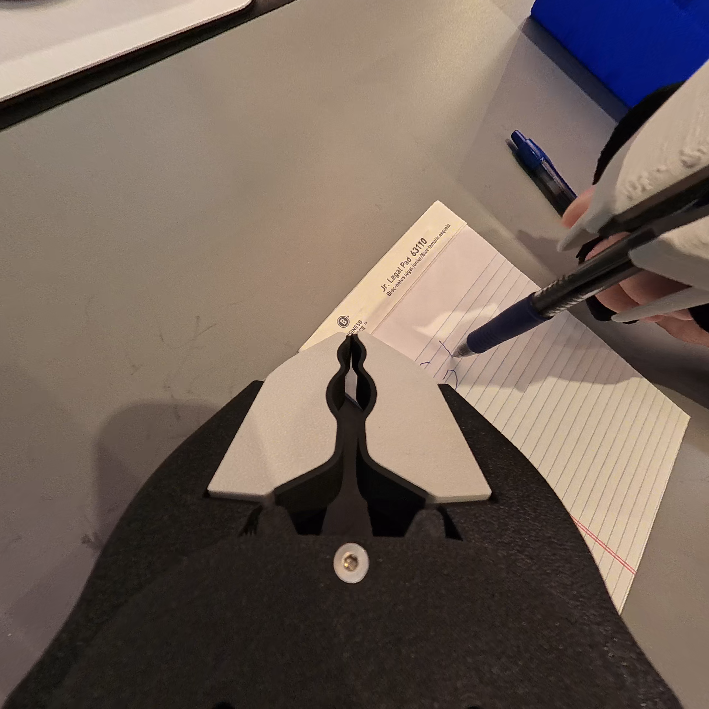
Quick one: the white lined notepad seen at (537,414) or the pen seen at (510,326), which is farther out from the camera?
The white lined notepad is the farther one.

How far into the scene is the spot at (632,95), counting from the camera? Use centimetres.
I'd estimate 24.0 cm.

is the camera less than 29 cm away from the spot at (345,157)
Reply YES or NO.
YES

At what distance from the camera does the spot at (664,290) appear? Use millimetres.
It's 118 mm away.

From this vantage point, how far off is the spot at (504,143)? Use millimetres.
209 mm.

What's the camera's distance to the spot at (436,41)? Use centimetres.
It's 21.9 cm away.

